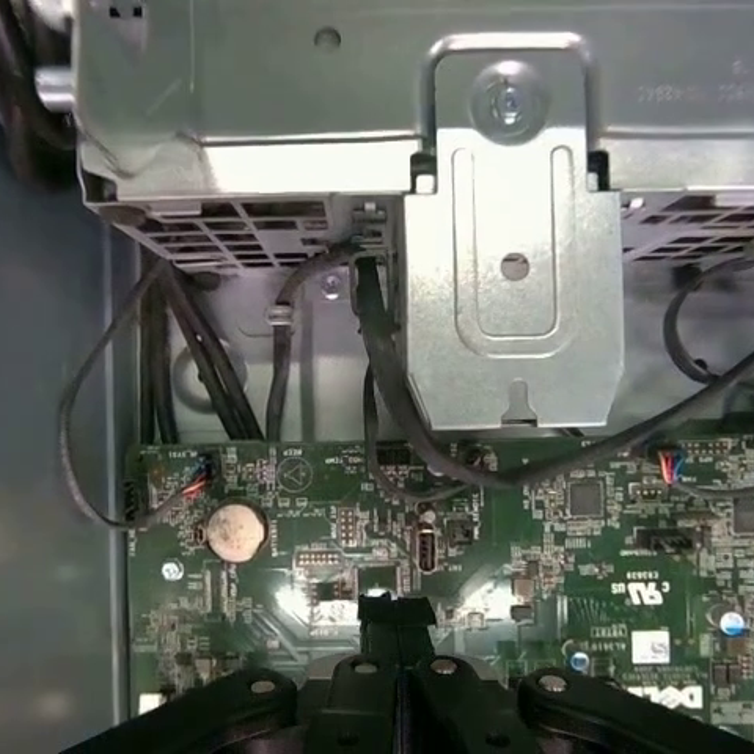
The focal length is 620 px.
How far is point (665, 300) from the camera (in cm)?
23.6
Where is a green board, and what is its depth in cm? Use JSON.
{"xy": [599, 572], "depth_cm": 22.1}
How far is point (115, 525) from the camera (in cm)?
19.6
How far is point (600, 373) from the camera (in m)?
0.138
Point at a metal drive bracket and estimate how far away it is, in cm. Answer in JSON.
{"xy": [511, 259], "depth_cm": 13.9}
